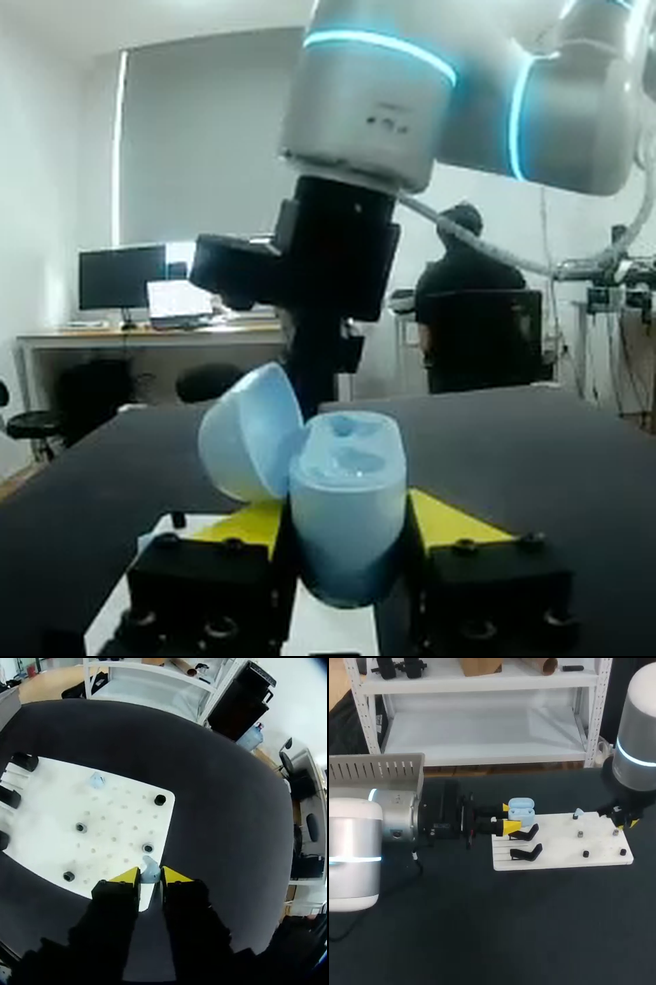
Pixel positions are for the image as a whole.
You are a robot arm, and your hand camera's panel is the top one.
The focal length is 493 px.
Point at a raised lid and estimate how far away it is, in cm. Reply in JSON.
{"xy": [248, 433], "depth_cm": 10.8}
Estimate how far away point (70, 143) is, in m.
2.585
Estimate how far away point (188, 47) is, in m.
2.659
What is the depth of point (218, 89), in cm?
267.7
